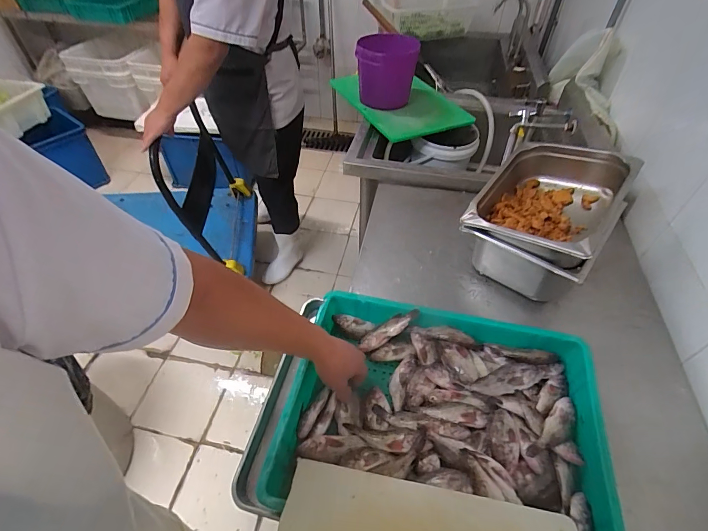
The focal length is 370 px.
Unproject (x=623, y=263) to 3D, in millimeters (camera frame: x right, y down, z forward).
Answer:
(738, -5, 1017)

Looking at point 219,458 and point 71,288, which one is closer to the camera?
point 71,288

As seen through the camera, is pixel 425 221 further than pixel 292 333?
Yes

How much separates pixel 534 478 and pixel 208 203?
5.925ft

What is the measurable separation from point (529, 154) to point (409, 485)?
0.814 meters

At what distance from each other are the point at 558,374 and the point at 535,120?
1147mm

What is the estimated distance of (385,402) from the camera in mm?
681

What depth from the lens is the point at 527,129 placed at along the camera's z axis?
1.390 metres

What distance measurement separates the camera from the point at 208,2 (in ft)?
3.062

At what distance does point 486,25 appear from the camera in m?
2.344

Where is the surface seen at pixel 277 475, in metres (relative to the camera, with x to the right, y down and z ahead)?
(-0.124, 0.342, 0.605)

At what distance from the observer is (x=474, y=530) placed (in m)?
0.484

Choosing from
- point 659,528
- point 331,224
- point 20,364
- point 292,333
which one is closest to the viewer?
point 20,364

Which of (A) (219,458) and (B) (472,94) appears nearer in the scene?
(A) (219,458)

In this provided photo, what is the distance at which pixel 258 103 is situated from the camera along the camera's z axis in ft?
4.225

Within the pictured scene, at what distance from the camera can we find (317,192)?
2.454 meters

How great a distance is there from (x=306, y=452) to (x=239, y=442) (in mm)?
960

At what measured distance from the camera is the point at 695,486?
25.10 inches

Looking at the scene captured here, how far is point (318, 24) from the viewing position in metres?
2.248

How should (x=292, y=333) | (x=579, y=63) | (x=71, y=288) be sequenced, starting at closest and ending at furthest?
(x=71, y=288), (x=292, y=333), (x=579, y=63)

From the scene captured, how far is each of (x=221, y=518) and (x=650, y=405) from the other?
1.288 meters

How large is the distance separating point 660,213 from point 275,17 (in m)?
1.202

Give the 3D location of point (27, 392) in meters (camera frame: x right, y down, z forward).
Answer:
(-0.194, 0.076, 0.220)
